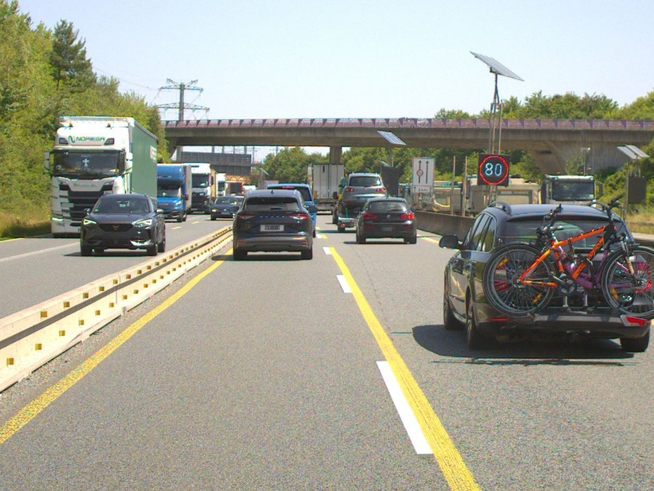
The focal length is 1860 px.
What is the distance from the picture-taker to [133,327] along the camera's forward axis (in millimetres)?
20286

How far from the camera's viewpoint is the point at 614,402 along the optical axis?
536 inches

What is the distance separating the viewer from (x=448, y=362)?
1657cm

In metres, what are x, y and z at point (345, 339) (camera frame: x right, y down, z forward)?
(0.19, 0.96, 19.07)

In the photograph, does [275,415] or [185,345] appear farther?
[185,345]

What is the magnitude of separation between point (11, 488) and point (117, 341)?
9145 millimetres

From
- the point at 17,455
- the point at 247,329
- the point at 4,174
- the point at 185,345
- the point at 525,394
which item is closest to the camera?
the point at 17,455

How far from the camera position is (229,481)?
979 cm

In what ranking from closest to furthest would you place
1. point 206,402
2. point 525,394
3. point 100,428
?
point 100,428, point 206,402, point 525,394

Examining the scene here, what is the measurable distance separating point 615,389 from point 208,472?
545 centimetres

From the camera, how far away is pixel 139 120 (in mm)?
64910

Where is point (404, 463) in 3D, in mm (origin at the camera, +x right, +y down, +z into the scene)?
(441, 1234, 10636)

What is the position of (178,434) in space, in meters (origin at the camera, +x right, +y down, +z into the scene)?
(-0.92, 1.17, 11.60)

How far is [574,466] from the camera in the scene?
10.6m

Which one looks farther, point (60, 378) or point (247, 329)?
point (247, 329)

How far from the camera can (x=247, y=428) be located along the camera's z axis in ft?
38.9

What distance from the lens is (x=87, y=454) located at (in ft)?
35.3

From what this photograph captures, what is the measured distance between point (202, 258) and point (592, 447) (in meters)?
24.2

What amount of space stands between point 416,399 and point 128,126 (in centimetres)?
5103

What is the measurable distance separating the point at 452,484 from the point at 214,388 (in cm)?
480

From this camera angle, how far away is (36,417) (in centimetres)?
1239

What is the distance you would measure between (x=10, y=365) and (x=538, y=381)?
429cm

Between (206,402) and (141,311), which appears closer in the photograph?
(206,402)
